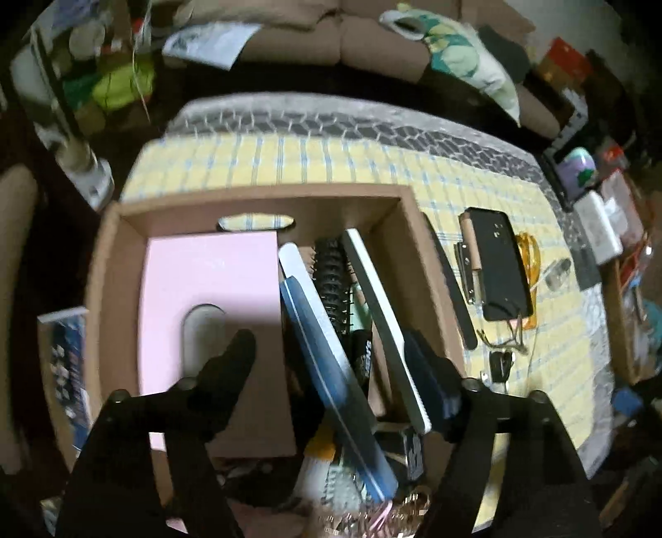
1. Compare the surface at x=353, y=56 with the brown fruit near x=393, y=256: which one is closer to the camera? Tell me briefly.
I can't tell, because I don't see any brown fruit.
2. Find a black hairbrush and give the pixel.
x=333, y=277
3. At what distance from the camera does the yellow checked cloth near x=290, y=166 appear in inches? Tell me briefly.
Somewhere near 11.3 inches.
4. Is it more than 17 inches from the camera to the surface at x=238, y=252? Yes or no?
No
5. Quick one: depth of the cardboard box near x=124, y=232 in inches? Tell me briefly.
Roughly 5.6 inches from the viewpoint.
